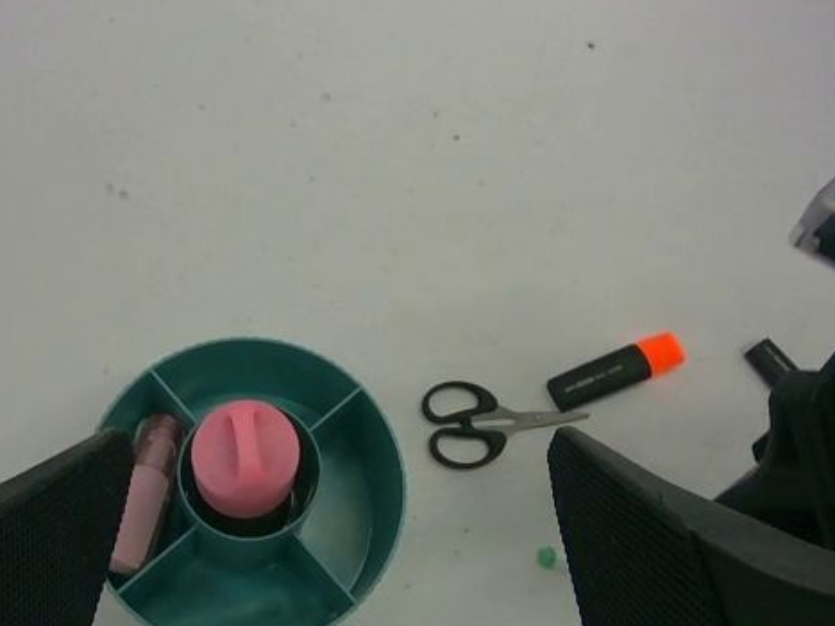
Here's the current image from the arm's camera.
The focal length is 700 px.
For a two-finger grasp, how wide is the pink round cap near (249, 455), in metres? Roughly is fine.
0.04 m.
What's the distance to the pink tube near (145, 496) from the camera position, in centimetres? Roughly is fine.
32 cm.
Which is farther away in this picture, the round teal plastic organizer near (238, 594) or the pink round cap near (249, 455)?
The round teal plastic organizer.
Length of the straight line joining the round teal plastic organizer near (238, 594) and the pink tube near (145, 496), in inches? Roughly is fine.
3 in.
